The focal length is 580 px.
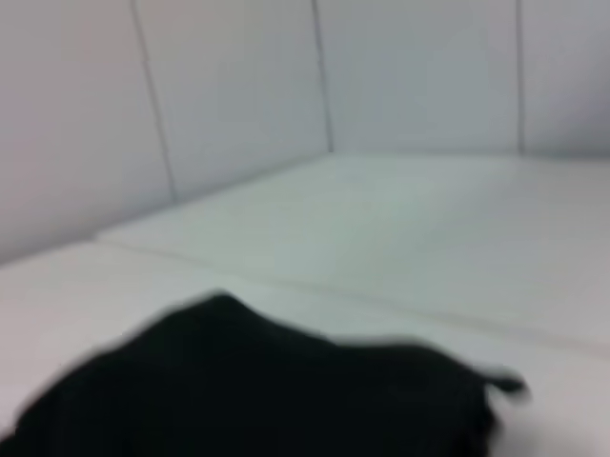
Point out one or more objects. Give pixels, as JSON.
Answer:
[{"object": "shirt", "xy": [257, 390]}]

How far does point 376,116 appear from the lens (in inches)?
45.23

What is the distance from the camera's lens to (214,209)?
91.8 centimetres

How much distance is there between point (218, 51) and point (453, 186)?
46.1 centimetres

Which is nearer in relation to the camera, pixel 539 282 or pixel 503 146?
pixel 539 282

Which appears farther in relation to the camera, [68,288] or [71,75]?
[71,75]

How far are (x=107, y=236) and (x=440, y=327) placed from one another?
558mm

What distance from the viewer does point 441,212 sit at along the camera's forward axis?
0.74m

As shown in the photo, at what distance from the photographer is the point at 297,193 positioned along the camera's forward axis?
3.133 feet

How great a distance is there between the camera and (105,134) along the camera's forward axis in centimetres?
87.7

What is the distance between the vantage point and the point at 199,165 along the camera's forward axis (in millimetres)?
1005

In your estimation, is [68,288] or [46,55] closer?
[68,288]

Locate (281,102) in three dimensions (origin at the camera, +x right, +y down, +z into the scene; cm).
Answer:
(-5.6, -24.7, 111.6)

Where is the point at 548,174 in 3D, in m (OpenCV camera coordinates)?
(0.352, -0.082, 0.861)

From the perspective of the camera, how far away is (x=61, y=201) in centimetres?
84.7

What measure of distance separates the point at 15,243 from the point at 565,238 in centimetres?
70.6

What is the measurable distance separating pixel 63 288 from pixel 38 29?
1.237ft

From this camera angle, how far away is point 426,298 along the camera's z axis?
498 mm
